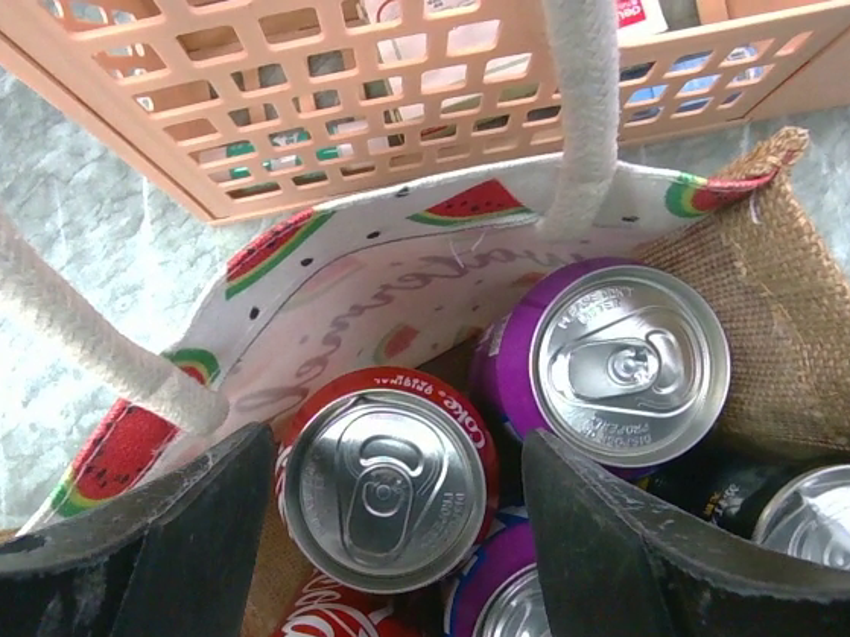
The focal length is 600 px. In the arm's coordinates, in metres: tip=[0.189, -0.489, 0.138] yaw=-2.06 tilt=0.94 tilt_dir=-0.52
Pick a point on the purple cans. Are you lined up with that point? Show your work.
Purple cans: at (618, 365)
Spot straight below the gripper: (407, 442)
Offset right in the picture: about 0.055 m
Offset up in the picture: about 0.020 m
Picture right, in the arm's axes = (cos(yaw), sin(yaw)) = (cos(-2.06), sin(-2.06)) = (-0.470, -0.883)
Picture up, in the arm's axes = (-sin(yaw), cos(yaw)) = (0.883, -0.470)
Move = offset right * picture right + offset up * picture up = 0.055 * (-0.470, -0.883) + 0.020 * (0.883, -0.470) = (-0.008, -0.058) m
Target = tip + move = (0.189, -0.489) + (-0.008, -0.058) = (0.181, -0.547) m
Length of the move = sqrt((-0.008)^2 + (-0.058)^2) = 0.059 m
Lined up (within 0.02 m)? 0.059 >= 0.02, so no
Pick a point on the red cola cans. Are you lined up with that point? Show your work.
Red cola cans: at (386, 490)
Spot straight below the gripper: (407, 442)
Offset right in the picture: about -0.005 m
Offset up in the picture: about -0.013 m
Picture right, in the arm's axes = (cos(yaw), sin(yaw)) = (cos(-2.06), sin(-2.06)) = (-0.470, -0.883)
Picture up, in the arm's axes = (-sin(yaw), cos(yaw)) = (0.883, -0.470)
Move = offset right * picture right + offset up * picture up = -0.005 * (-0.470, -0.883) + (-0.013) * (0.883, -0.470) = (-0.009, 0.011) m
Target = tip + move = (0.189, -0.489) + (-0.009, 0.011) = (0.180, -0.478) m
Length of the move = sqrt((-0.009)^2 + 0.011^2) = 0.014 m
Lined up (within 0.02 m)? 0.014 < 0.02, so yes
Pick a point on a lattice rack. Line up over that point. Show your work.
Lattice rack: at (374, 91)
Spot straight below the gripper: (407, 442)
Offset right in the picture: about -0.010 m
Offset up in the picture: about 0.115 m
Picture right, in the arm's axes = (cos(yaw), sin(yaw)) = (cos(-2.06), sin(-2.06)) = (-0.470, -0.883)
Picture up, in the arm's axes = (-sin(yaw), cos(yaw)) = (0.883, -0.470)
Move = offset right * picture right + offset up * picture up = -0.010 * (-0.470, -0.883) + 0.115 * (0.883, -0.470) = (0.106, -0.045) m
Target = tip + move = (0.189, -0.489) + (0.106, -0.045) = (0.295, -0.534) m
Length of the move = sqrt(0.106^2 + (-0.045)^2) = 0.115 m
Lined up to begin with (within 0.02 m)? 0.115 >= 0.02, so no
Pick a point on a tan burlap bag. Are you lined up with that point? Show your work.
Tan burlap bag: at (770, 304)
Spot straight below the gripper: (407, 442)
Offset right in the picture: about 0.088 m
Offset up in the picture: about 0.034 m
Picture right, in the arm's axes = (cos(yaw), sin(yaw)) = (cos(-2.06), sin(-2.06)) = (-0.470, -0.883)
Picture up, in the arm's axes = (-sin(yaw), cos(yaw)) = (0.883, -0.470)
Move = offset right * picture right + offset up * picture up = 0.088 * (-0.470, -0.883) + 0.034 * (0.883, -0.470) = (-0.011, -0.094) m
Target = tip + move = (0.189, -0.489) + (-0.011, -0.094) = (0.178, -0.583) m
Length of the move = sqrt((-0.011)^2 + (-0.094)^2) = 0.095 m
Lined up (within 0.02 m)? 0.095 >= 0.02, so no
